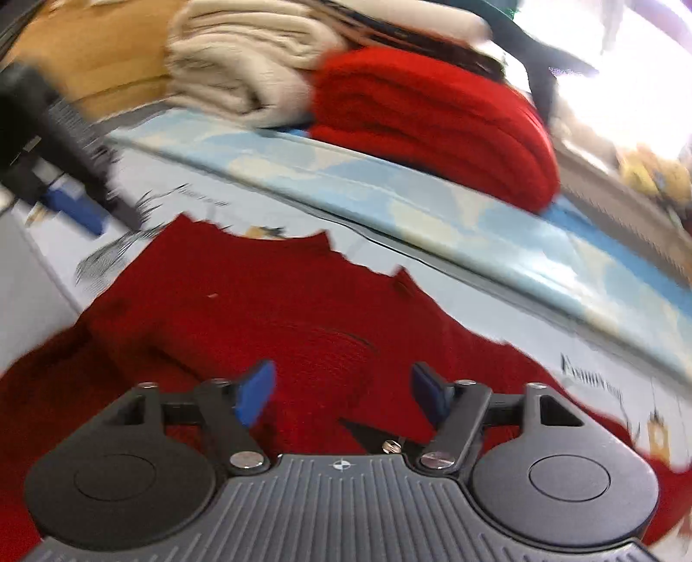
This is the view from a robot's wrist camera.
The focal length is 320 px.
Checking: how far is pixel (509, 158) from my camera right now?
I'd estimate 0.538 meters.

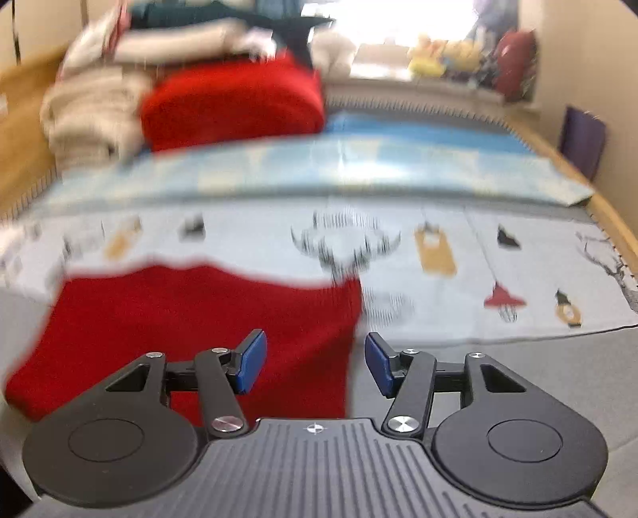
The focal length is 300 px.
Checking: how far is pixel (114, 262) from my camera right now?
I'd estimate 0.494 meters.

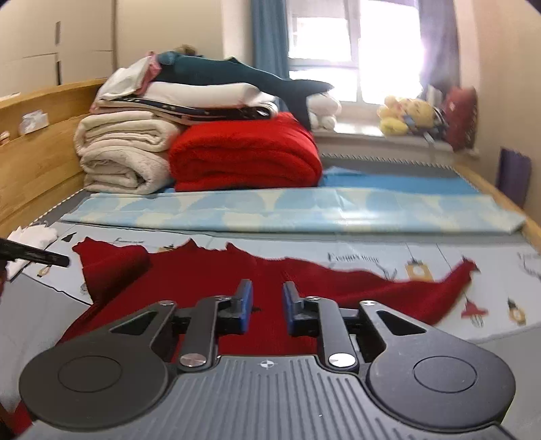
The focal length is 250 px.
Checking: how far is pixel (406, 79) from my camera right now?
I'd estimate 1.578 meters.

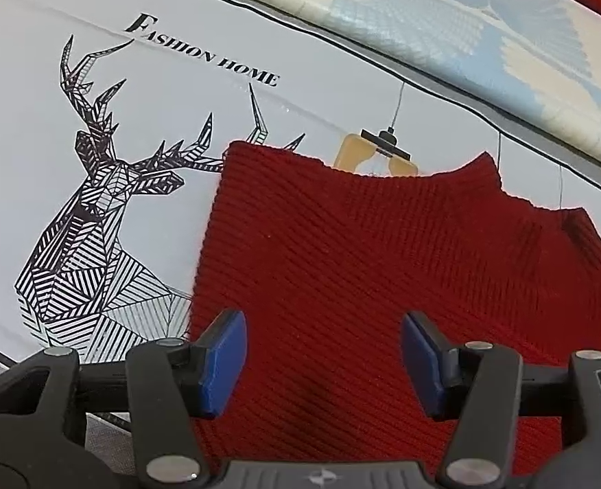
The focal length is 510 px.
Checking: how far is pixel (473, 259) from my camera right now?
I'd estimate 0.339 meters.

